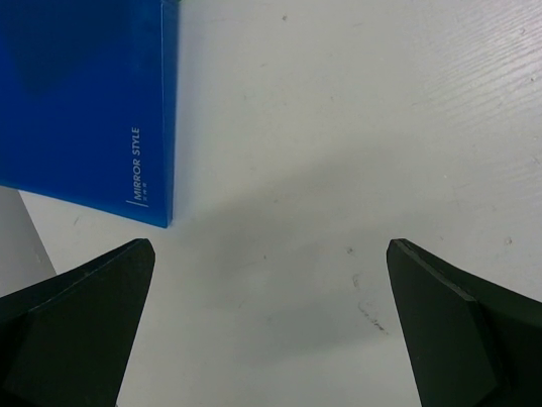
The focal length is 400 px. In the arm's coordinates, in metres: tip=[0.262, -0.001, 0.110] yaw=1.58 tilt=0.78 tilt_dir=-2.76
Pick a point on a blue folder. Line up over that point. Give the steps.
Blue folder: at (60, 67)
Spot straight below the gripper: (335, 201)
Gap right in the picture ≈ -0.211 m
Gap up in the picture ≈ 0.095 m
Picture right, in the arm's axes = (cos(yaw), sin(yaw)) = (cos(1.58), sin(1.58)) = (-0.009, 1.000)
Picture up, in the arm's axes = (-sin(yaw), cos(yaw)) = (-1.000, -0.009)
Move = gap right × picture right + gap up × picture up = -0.211 × (-0.009, 1.000) + 0.095 × (-1.000, -0.009) = (-0.093, -0.212) m
Target = tip + move = (0.262, -0.001) + (-0.093, -0.212) = (0.169, -0.213) m
Distance to move = √((-0.093)² + (-0.212)²) = 0.232 m
Lined up before the move (within 0.02 m)? 0.232 ≥ 0.02, so no
